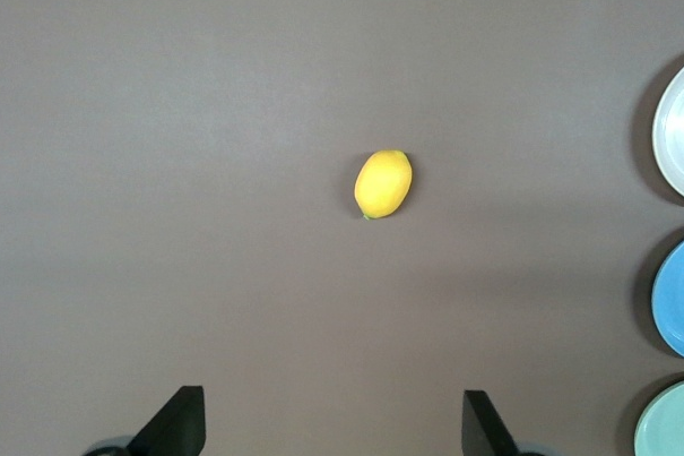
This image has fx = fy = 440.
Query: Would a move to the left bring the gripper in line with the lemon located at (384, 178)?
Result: No.
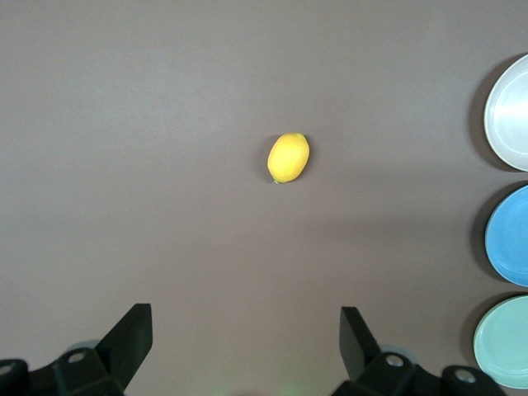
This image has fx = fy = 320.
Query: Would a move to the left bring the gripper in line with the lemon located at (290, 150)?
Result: No.
